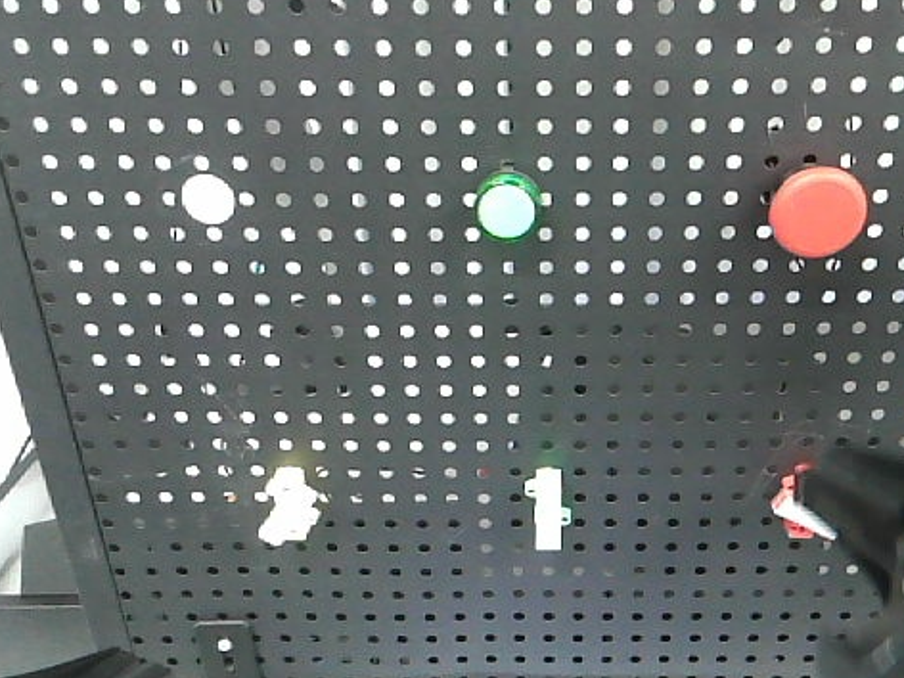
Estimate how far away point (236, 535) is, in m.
0.48
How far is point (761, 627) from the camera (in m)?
0.51
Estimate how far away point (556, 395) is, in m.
0.44
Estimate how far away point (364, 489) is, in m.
0.47
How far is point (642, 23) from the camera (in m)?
0.37
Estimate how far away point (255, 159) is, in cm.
39.2
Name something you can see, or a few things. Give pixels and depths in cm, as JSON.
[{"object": "black electronics box", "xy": [48, 611], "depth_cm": 55.1}, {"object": "green round push button", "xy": [508, 207], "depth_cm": 38.9}]
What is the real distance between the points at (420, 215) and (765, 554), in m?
0.25
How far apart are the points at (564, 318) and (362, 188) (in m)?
0.10
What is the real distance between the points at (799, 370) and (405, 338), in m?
0.18
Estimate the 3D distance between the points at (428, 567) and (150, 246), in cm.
21.0
